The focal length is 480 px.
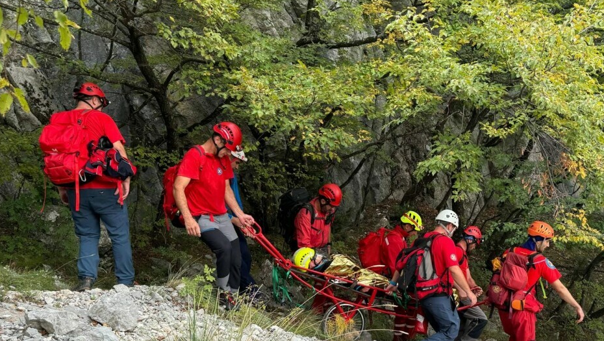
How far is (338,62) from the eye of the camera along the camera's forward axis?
969 cm

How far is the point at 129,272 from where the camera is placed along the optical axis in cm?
525

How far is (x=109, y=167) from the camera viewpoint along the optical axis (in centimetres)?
487

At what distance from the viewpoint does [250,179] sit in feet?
35.8

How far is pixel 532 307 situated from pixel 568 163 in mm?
1906

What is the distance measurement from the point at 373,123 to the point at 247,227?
20.3 feet

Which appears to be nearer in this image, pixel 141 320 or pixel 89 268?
pixel 141 320

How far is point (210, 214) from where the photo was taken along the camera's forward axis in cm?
542

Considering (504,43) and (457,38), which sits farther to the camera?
(457,38)

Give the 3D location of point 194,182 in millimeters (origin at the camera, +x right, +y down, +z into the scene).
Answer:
(-1198, 131, 5403)

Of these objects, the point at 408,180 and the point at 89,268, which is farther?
the point at 408,180

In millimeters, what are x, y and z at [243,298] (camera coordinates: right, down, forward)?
(-621, 1367, 5172)

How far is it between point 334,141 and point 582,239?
11.5 ft

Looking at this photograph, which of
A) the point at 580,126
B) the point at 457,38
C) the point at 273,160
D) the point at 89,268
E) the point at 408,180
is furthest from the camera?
the point at 408,180

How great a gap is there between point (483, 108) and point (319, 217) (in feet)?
11.2

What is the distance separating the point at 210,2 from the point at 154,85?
8.83ft

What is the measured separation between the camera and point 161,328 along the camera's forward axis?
161 inches

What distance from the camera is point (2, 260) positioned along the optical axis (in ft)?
21.7

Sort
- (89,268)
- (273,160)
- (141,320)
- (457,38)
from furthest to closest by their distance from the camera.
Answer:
(273,160) → (457,38) → (89,268) → (141,320)

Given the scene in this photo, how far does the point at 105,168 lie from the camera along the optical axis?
4871mm

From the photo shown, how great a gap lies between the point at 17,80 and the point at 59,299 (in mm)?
6543

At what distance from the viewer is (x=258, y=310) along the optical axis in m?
5.00

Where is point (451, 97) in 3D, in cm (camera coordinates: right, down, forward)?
(233, -113, 748)
